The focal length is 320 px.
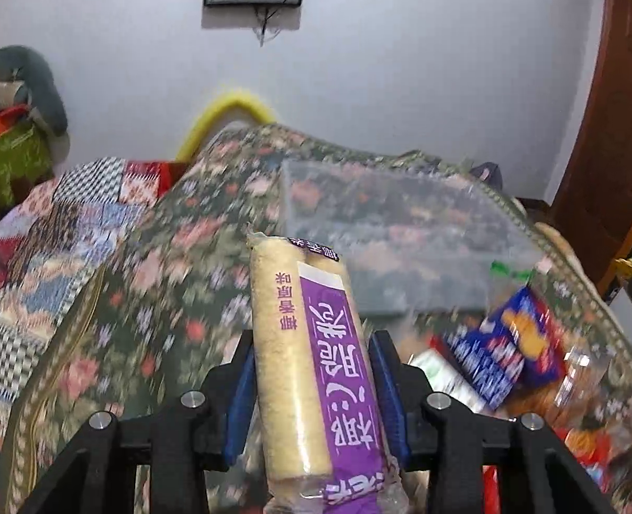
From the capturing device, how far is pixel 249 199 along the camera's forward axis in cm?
41.3

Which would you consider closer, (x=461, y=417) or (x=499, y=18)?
(x=461, y=417)

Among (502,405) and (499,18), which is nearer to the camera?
(502,405)

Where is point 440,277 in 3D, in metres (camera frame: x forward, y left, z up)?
(0.261, -0.107, -0.018)

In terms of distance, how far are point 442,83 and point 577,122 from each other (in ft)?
3.677

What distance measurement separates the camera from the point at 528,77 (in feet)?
4.382

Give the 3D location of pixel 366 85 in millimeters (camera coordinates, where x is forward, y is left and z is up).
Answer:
(1321, -232, 788)

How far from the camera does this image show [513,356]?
7.56 inches

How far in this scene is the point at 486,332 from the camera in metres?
0.213

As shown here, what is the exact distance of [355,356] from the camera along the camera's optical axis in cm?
10.2

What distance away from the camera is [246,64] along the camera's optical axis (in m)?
1.178

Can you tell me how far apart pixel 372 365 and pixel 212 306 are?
0.194 metres

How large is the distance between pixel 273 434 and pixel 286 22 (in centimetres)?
144.5

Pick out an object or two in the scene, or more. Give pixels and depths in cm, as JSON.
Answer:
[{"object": "purple-labelled wafer pack", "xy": [317, 358], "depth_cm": 9.5}, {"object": "loose snacks", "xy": [506, 354], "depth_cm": 19.5}]

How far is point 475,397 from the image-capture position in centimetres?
18.4

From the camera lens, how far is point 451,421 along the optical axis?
6.7 cm

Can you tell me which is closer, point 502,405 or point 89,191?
point 502,405

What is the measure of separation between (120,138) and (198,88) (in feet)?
1.469
